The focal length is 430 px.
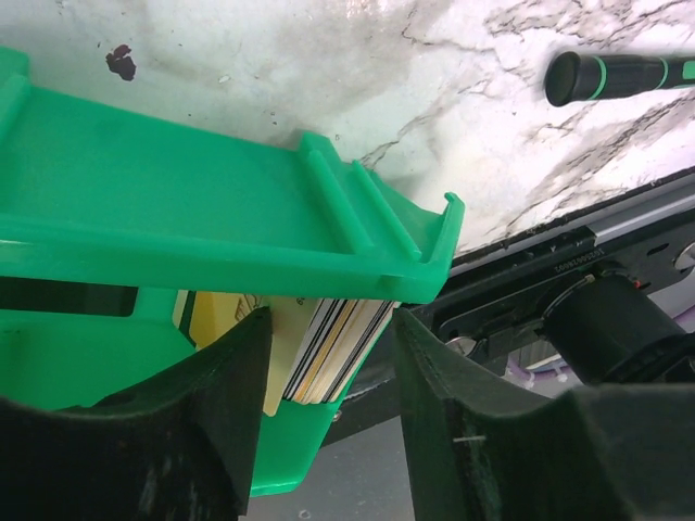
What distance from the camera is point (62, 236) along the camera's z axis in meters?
0.069

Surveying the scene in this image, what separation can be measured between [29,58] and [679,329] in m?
0.306

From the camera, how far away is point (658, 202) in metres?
0.259

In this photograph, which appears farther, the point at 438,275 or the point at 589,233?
the point at 589,233

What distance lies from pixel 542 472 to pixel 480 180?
17.3 cm

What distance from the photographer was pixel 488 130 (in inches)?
7.14

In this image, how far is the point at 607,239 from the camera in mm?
269

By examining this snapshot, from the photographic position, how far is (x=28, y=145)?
9.6cm

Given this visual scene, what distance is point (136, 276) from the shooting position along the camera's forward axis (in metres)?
0.078

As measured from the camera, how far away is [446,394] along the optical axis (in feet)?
0.248

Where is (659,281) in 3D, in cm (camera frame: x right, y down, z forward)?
(23.1, 1.3, 31.5)

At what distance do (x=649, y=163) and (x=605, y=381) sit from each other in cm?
12.3

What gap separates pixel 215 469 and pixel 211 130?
10.8 cm

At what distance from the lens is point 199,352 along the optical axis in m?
0.103

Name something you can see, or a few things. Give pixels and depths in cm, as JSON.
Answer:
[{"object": "green bin", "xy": [163, 206], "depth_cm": 9.7}, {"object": "credit cards", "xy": [337, 337], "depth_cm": 15.1}]

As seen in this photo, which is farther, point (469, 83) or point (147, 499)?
point (469, 83)

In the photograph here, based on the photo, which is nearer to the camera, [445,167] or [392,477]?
[445,167]

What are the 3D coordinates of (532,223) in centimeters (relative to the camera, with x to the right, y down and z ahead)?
(9.9, -2.2, 23.2)
